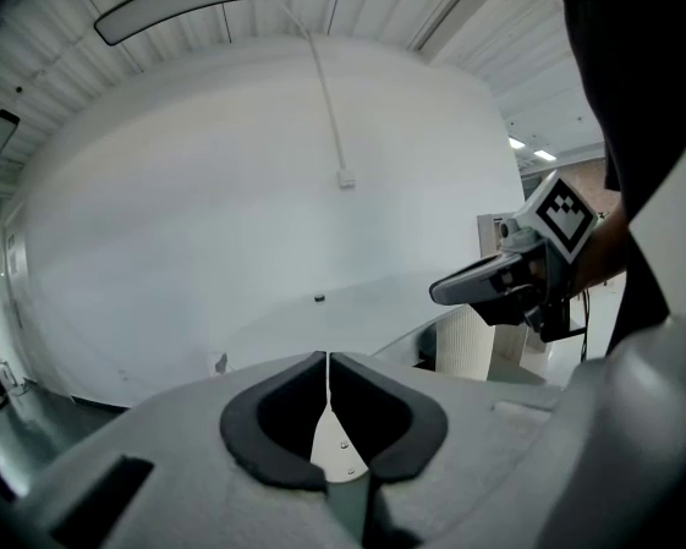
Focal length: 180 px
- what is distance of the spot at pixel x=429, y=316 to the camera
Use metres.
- 0.545 m
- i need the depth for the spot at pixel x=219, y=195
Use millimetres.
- 764 mm
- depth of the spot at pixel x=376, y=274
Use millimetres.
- 1040 mm
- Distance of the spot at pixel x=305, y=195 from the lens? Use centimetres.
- 88.6 cm
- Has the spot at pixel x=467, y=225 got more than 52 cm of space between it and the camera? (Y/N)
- Y
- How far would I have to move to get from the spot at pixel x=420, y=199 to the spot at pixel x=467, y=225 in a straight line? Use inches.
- 18.5 in
